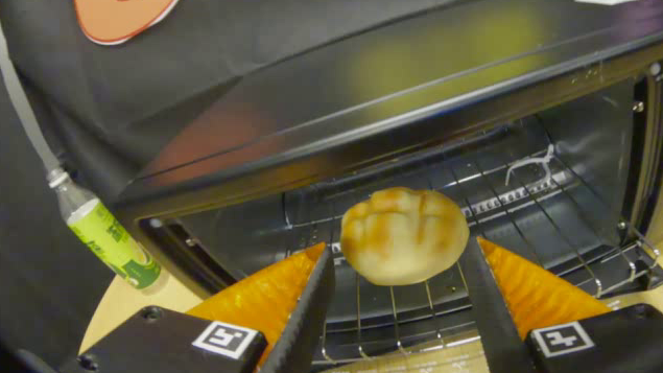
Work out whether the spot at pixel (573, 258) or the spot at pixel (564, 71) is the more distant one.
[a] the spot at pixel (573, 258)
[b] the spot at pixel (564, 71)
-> a
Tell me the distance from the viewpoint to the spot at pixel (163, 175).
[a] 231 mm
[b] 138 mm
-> b
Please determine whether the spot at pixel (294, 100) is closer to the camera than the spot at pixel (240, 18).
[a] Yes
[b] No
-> a
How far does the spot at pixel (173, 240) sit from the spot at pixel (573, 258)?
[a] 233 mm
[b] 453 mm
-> a
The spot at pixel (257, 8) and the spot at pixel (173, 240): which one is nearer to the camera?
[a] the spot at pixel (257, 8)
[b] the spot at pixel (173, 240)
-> b
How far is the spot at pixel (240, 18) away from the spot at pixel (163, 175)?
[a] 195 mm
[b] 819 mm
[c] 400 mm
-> c
